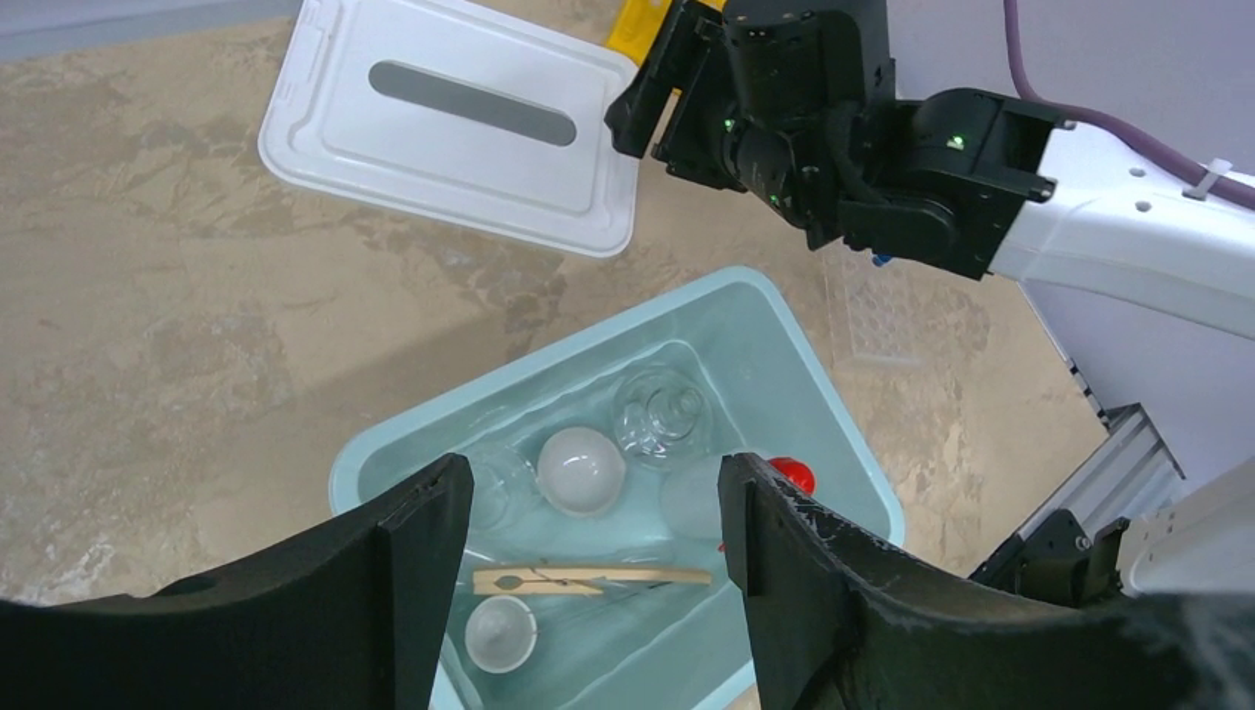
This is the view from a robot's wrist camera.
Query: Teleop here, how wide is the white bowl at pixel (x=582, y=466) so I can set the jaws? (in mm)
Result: 66
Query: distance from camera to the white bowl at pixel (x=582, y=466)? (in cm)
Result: 46.4
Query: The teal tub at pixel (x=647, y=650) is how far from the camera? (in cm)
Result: 44.3
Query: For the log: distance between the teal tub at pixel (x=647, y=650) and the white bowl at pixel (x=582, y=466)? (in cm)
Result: 13.5
